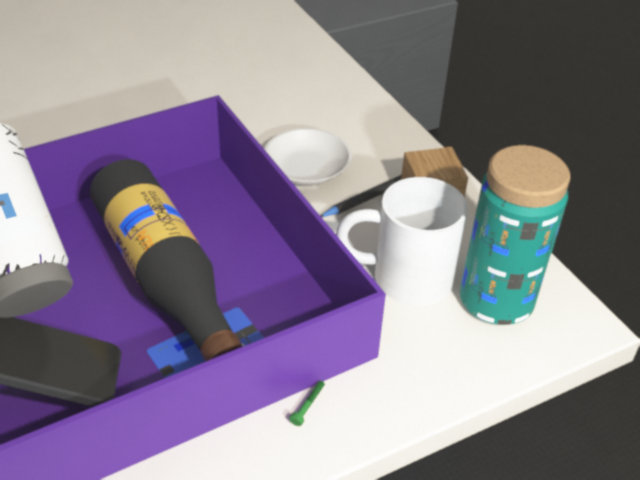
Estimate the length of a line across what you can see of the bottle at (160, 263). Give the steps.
True size ≈ 5.7 cm
Opposite edges: (135, 278), (197, 243)
Size in the image = √((197 − 135)² + (278 − 243)²) = 71 px
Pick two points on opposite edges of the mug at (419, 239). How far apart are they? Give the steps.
True size ≈ 9.6 cm
Opposite edges: (383, 196), (453, 279)
Size in the image = √((453 − 383)² + (279 − 196)²) = 109 px
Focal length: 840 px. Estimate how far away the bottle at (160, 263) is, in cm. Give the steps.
Distance = focal length × true size / size in the image = 840 × 5.7 / 71 = 67.4 cm
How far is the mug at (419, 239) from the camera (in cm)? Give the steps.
Distance = focal length × true size / size in the image = 840 × 9.6 / 109 = 74.0 cm
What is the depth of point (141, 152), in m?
0.811
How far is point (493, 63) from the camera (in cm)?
254.0
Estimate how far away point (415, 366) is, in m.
0.678
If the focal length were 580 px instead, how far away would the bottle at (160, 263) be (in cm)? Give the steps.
Distance = focal length × true size / size in the image = 580 × 5.7 / 71 = 46.6 cm
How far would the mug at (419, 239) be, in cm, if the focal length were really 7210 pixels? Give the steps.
Distance = focal length × true size / size in the image = 7210 × 9.6 / 109 = 635.0 cm
